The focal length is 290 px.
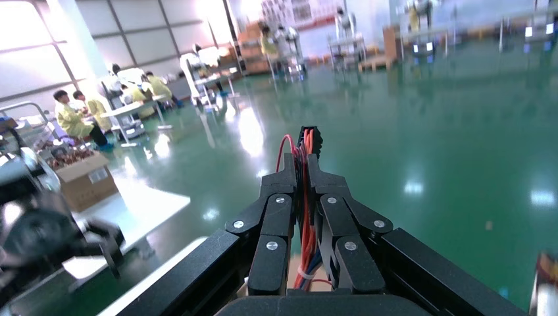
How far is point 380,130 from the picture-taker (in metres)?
3.455

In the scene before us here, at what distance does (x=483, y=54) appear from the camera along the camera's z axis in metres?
5.776

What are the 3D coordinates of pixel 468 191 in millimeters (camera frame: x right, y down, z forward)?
(1384, 226, 2111)

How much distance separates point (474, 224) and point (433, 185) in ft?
1.639

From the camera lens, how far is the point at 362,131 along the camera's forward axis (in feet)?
11.525

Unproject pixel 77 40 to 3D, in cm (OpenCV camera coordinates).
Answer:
(-466.0, -275.5, 649.9)

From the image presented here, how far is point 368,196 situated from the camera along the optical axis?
2.305 meters

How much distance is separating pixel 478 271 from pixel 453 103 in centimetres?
286.9

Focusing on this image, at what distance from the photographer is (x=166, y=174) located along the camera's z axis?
3578 mm

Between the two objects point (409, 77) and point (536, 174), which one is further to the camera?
point (409, 77)

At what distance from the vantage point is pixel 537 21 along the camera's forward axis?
6.075 meters

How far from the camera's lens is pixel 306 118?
14.490 feet

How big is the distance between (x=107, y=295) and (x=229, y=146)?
95.75 inches

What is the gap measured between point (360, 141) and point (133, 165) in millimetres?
3181

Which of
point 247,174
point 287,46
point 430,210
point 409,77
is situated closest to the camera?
point 430,210

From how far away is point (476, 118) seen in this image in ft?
10.454

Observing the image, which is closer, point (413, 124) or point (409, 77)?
point (413, 124)

